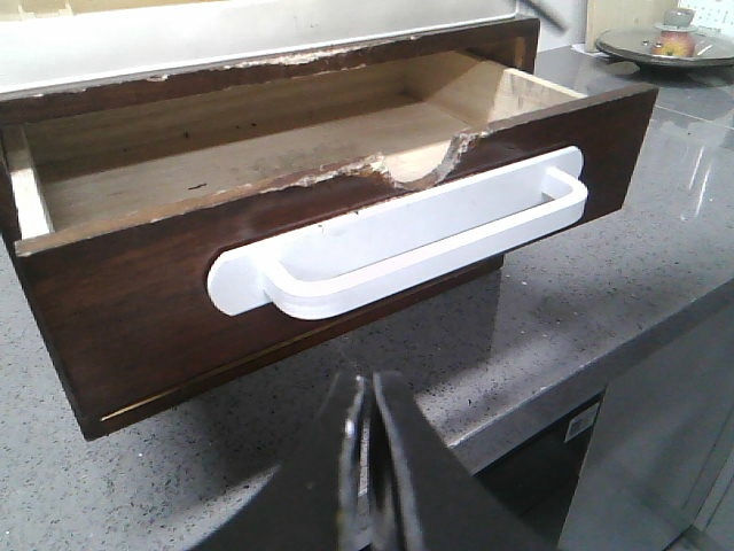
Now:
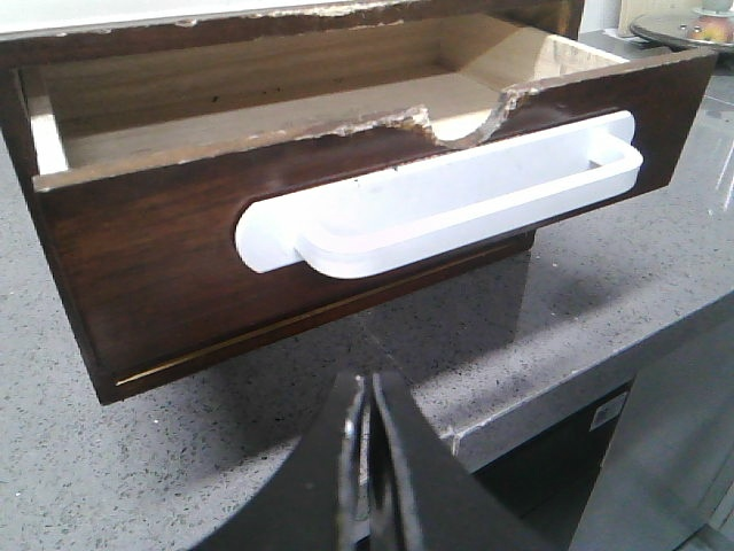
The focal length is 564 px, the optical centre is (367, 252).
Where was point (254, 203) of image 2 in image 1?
[223, 252]
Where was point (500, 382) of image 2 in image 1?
[472, 402]
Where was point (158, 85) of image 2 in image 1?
[135, 126]
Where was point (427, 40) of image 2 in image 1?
[394, 72]
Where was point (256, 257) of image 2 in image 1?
[227, 302]
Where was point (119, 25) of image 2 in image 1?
[94, 83]
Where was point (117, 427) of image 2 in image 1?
[102, 462]
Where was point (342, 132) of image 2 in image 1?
[304, 183]
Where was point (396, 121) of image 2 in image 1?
[355, 169]
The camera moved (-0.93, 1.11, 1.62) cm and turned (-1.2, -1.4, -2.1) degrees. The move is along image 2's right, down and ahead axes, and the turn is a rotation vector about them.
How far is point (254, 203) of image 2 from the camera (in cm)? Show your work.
In image 1: (223, 252)
Lens distortion: small
Without the rotation = (223, 252) rotated by (1.2, 1.4, 2.1) degrees = (238, 235)
Shift in y = 235 − 203 = 32 px
Pixels from centre = 235 − 252 = -17 px
Depth = (focal length × move down − pixels from centre × move ahead) / shift = (564 × 1.11 − (-17) × 1.62) / 32 = (626.04 − (-27.54)) / 32 = 653.58 / 32 = 20.4 cm
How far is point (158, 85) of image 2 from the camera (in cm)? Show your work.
In image 1: (135, 126)
Lens distortion: small
Without the rotation = (135, 126) rotated by (1.2, 1.4, 2.1) degrees = (155, 107)
Shift in y = 107 − 85 = 22 px
Pixels from centre = 107 − 252 = -145 px
Depth = (focal length × move down − pixels from centre × move ahead) / shift = (564 × 1.11 − (-145) × 1.62) / 22 = (626.04 − (-234.9)) / 22 = 860.94 / 22 = 39.1 cm
